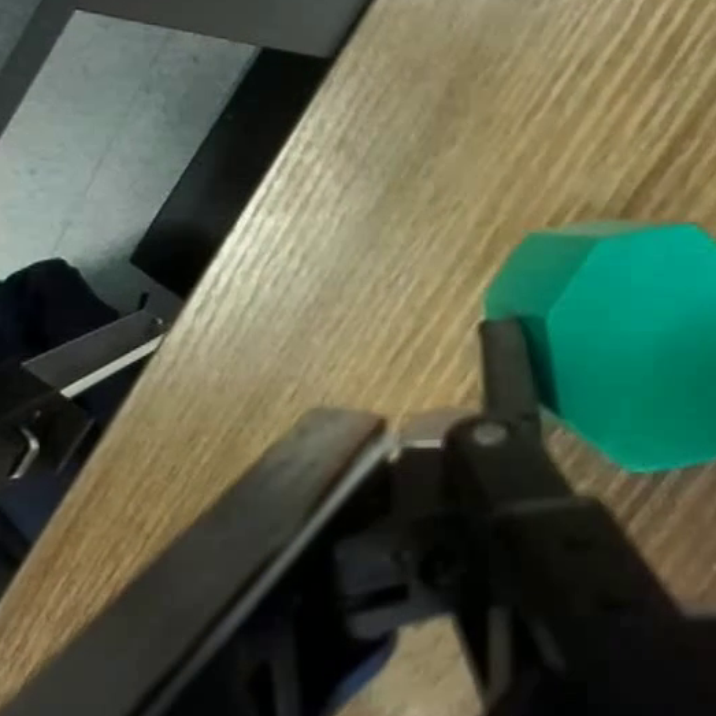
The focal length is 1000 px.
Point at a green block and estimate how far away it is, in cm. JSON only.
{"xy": [638, 305], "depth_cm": 16.1}
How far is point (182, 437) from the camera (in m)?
0.237
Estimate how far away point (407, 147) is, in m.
0.223
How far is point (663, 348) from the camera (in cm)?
16.2
